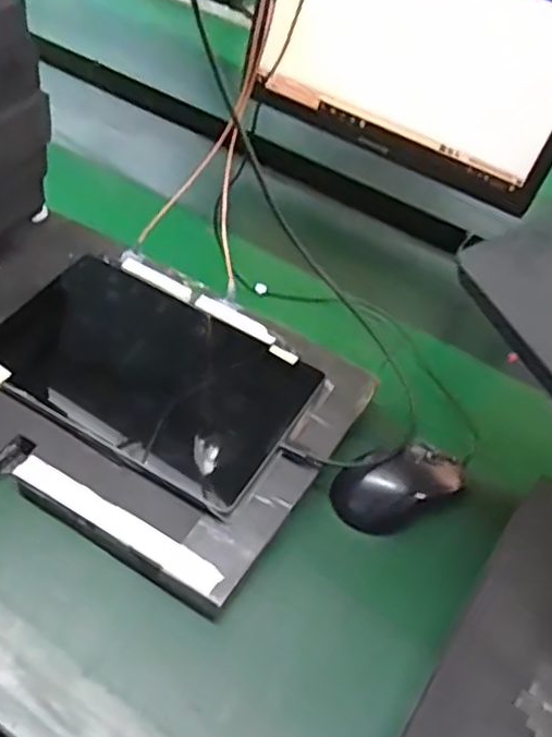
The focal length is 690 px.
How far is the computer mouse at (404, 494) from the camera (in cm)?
56.0
